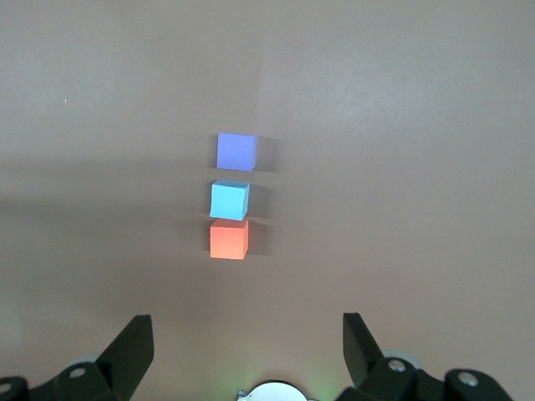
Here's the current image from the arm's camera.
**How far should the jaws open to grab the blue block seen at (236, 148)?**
6.4 cm

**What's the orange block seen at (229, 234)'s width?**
6.9 cm

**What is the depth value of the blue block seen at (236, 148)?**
54.7 cm

